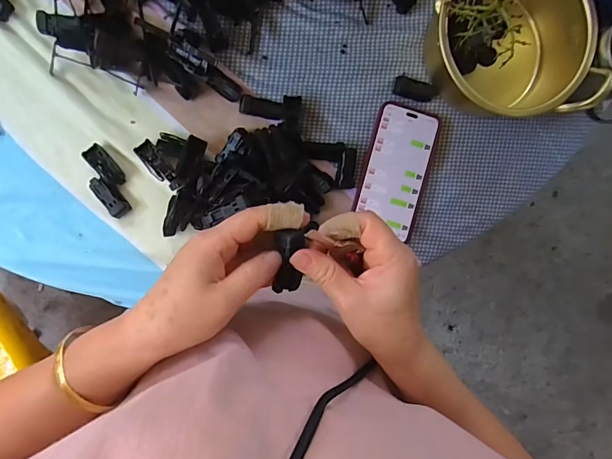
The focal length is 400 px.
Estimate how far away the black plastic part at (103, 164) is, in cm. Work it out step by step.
Edge pixels: (89, 147), (121, 185)
Actual span ≈ 5.3 cm
Span in pixels = √((121 − 89)² + (185 − 147)²) = 50 px
Depth = focal length × actual span / span in pixels = 400 × 5.3 / 50 = 42.4 cm
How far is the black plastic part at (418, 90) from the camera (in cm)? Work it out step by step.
Edge pixels: (393, 82), (437, 96)
Actual span ≈ 5.4 cm
Span in pixels = √((437 − 393)² + (96 − 82)²) = 46 px
Depth = focal length × actual span / span in pixels = 400 × 5.4 / 46 = 47.0 cm
